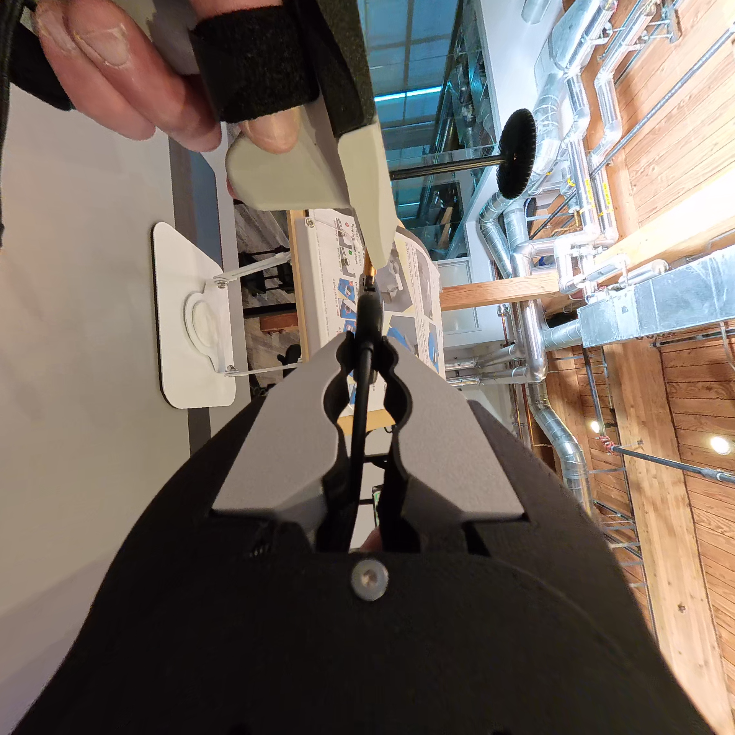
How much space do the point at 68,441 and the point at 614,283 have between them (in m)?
3.133

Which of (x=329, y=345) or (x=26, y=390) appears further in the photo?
(x=26, y=390)

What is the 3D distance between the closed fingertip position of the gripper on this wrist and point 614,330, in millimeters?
2513

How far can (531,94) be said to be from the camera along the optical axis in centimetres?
285.6

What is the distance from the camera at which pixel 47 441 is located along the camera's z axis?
0.218 m

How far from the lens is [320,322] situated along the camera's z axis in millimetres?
365

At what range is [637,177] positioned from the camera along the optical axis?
2.698 meters

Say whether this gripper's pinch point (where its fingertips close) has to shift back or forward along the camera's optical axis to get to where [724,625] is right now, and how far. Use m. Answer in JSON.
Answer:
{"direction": "forward", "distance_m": 2.251}

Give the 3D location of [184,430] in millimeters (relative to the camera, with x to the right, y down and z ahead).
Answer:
(-218, 75, 367)

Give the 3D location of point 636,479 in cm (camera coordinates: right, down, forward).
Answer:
(230.2, 95.5, 263.9)

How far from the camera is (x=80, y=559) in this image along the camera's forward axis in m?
0.230

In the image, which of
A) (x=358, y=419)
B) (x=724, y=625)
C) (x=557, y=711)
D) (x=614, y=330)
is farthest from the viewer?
(x=724, y=625)

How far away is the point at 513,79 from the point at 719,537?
4237 millimetres

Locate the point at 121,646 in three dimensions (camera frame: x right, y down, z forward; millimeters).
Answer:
(-34, 39, 43)

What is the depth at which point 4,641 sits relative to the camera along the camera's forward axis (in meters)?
0.181

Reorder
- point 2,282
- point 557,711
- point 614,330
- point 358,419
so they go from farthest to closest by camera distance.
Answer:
point 614,330 → point 2,282 → point 358,419 → point 557,711

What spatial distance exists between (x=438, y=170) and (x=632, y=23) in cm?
195.1

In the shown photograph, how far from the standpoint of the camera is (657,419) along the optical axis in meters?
2.619

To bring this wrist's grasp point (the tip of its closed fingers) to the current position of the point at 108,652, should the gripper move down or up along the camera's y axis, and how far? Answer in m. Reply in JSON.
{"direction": "down", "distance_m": 0.056}

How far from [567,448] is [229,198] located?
3.403 meters

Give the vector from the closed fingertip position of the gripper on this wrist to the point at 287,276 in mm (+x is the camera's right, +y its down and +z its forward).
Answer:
(-616, -686, 2215)

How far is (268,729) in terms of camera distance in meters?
0.036

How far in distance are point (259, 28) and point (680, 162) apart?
3584 millimetres

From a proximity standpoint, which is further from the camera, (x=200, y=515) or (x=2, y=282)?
(x=2, y=282)

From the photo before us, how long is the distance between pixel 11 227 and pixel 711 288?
7.320ft

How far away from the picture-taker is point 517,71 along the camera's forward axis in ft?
9.480

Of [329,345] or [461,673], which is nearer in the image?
[461,673]
